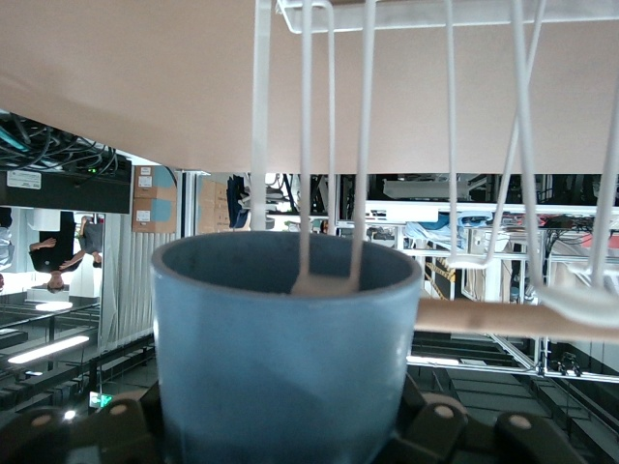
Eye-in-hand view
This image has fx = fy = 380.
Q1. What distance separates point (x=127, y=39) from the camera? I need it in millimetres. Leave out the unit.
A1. 279

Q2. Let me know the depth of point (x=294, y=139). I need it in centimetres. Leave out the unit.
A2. 56

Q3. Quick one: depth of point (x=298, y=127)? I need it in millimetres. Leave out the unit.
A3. 494

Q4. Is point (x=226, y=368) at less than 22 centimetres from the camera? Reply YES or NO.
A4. YES

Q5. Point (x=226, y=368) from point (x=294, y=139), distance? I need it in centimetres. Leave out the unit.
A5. 50

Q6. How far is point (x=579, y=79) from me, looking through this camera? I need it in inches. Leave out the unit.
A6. 13

